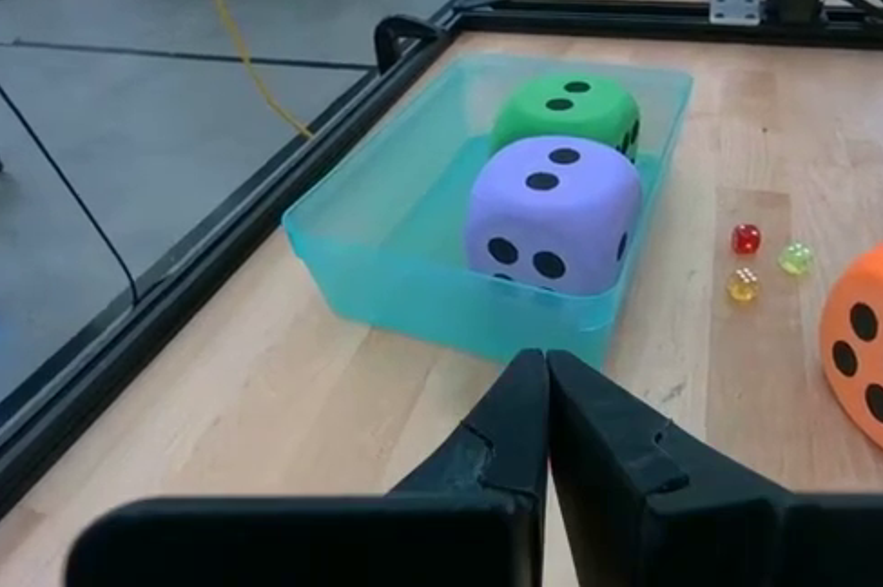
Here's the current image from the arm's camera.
From the hand camera's perspective, the green die seen at (579, 105) is offset from the gripper centerline by 26 mm up.
The approach depth from the fingertips to the green die seen at (579, 105) is about 276 mm.
In the photo, the translucent teal tray seen at (372, 225) is found to the left of the gripper.
